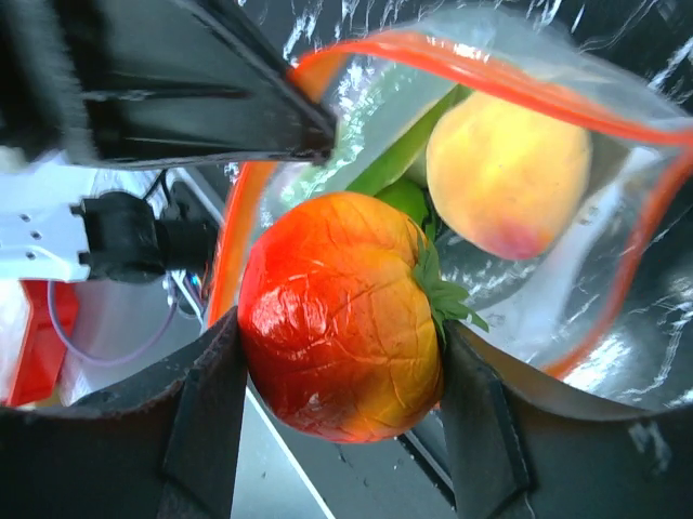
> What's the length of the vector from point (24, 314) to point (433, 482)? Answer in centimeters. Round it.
roughly 71 cm
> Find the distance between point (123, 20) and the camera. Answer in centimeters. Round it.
roughly 12 cm
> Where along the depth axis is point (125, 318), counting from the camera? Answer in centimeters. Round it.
roughly 66 cm
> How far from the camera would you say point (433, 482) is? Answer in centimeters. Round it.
roughly 35 cm
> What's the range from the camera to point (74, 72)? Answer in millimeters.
roughly 118 mm
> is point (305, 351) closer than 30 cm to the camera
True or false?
true
